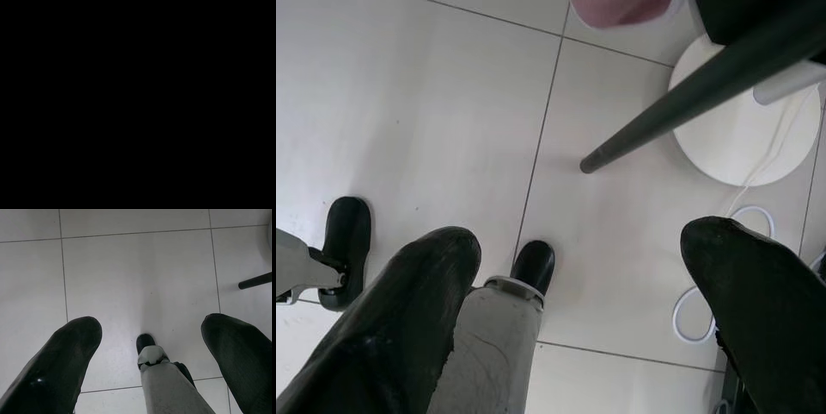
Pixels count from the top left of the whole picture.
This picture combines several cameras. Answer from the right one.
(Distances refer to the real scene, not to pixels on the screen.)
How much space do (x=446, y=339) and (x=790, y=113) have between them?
80.1 cm

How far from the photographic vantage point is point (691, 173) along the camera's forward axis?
2.223ft

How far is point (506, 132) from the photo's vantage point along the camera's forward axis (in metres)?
0.64

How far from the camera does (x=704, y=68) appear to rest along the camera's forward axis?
7.61 inches

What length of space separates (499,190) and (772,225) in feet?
1.75

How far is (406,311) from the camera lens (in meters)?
0.06

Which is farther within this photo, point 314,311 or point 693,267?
point 314,311

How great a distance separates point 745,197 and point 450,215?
1.852 feet

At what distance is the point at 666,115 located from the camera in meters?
0.24

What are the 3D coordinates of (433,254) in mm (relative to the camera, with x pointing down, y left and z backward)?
(12, 26, -76)

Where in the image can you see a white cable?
(674, 317)

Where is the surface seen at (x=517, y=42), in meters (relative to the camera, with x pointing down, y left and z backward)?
(-0.297, 0.064, -0.656)

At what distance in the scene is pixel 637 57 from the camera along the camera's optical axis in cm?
68.7

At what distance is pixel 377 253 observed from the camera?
614 mm

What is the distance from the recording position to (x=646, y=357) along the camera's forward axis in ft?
2.13

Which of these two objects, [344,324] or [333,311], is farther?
[333,311]

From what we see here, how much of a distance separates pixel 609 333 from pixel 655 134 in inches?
18.60

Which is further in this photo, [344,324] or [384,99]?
[384,99]
